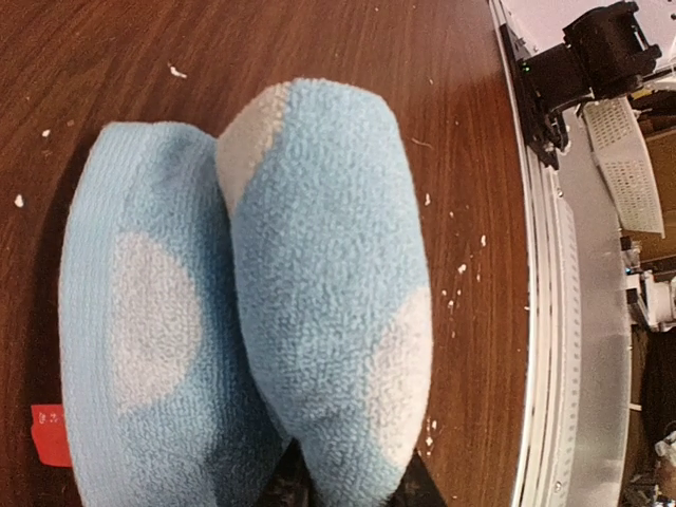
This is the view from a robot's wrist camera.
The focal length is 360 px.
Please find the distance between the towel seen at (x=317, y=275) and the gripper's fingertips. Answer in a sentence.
Distance from the claw tips to the towel seen at (x=317, y=275) is estimated at 58 millimeters.
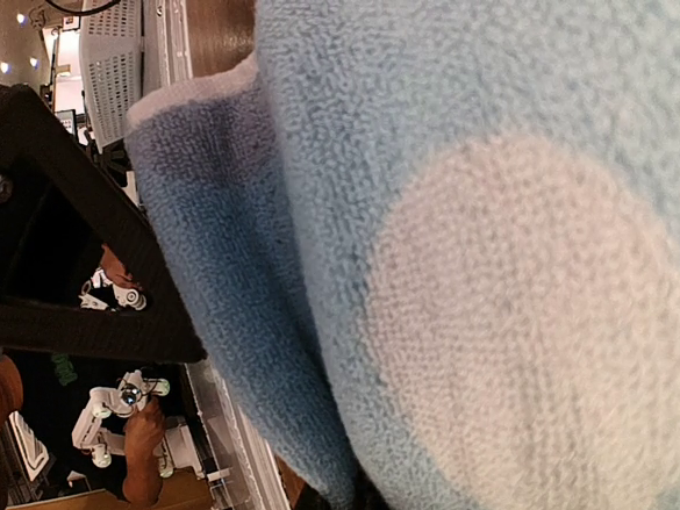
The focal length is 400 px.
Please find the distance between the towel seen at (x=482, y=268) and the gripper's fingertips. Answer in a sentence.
Distance from the claw tips to the towel seen at (x=482, y=268) is estimated at 73 millimeters.
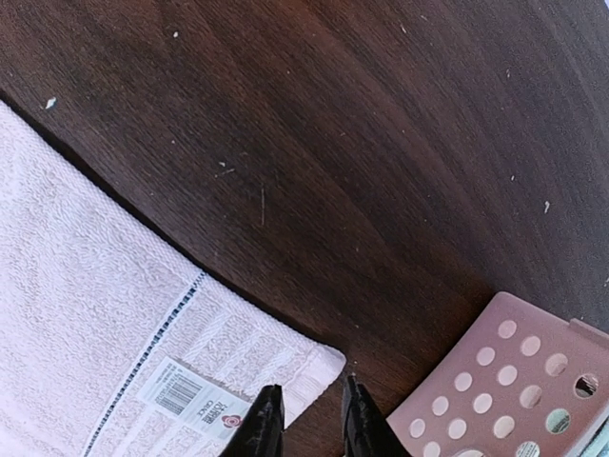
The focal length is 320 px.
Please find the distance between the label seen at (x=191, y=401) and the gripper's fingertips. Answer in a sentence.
Distance from the claw tips to the label seen at (x=191, y=401) is estimated at 65 millimeters.
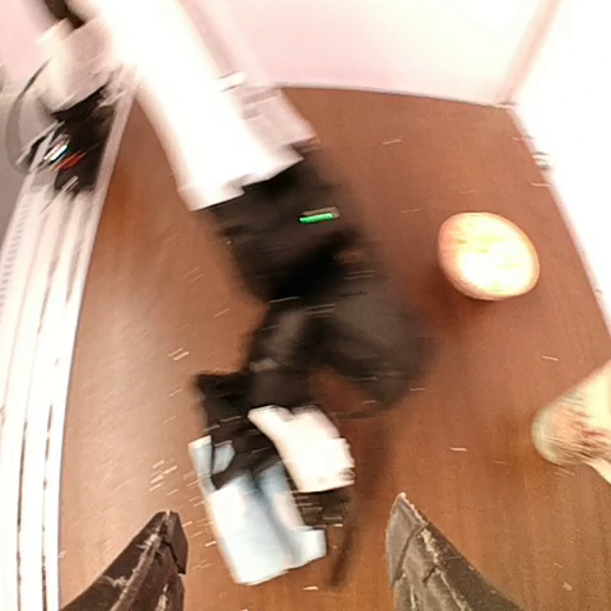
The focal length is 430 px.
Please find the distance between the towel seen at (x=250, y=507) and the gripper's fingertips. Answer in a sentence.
Distance from the claw tips to the towel seen at (x=250, y=507) is estimated at 290 millimeters.
